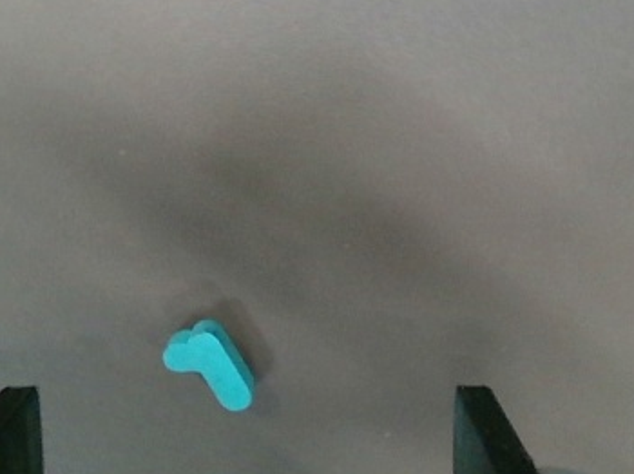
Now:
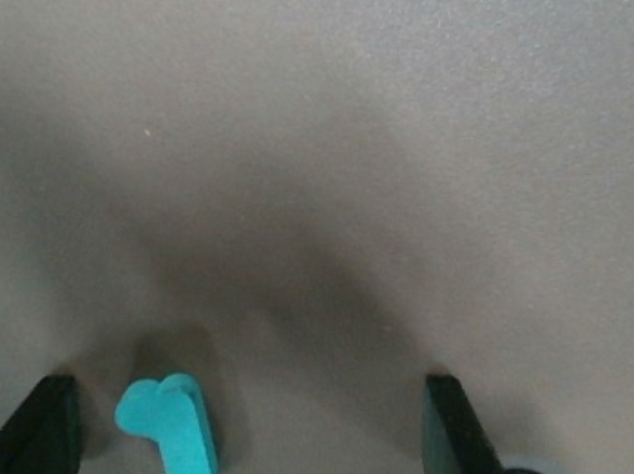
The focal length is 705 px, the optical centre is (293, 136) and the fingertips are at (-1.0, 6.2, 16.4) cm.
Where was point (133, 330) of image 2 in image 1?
[160, 295]
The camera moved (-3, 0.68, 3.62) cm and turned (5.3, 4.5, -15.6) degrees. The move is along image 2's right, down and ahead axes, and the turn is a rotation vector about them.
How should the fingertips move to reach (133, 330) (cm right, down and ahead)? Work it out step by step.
Same point in image 1: (160, 295)
Lens distortion: small
Without the rotation = (160, 295) rotated by (-5.3, -4.5, 15.6) degrees = (50, 317)
Shift in x = 50 - 133 = -83 px
Pixels from centre = 50 - 293 = -243 px
Depth = (focal length * move right - pixels from centre * move ahead) / shift = (705 * (-3) - (-243) * 3.62) / (-83) = (-2115 - (-879.66)) / (-83) = -1235.34 / (-83) = 14.9 cm
Right of the camera = (x - centre x) * depth / focal length = (133 - 293) * 14.9 / 705 = -3.4 cm
Down from the camera = (y - centre y) * depth / focal length = (330 - 136) * 14.9 / 705 = 4.1 cm
From the fingertips = (right, down, depth) - fingertips = (-3.4, 4.1, 14.9) - (-1.0, 6.2, 16.4) = (-2.4, -2.1, -1.5) cm
Would closing now pinch that exact spot? no
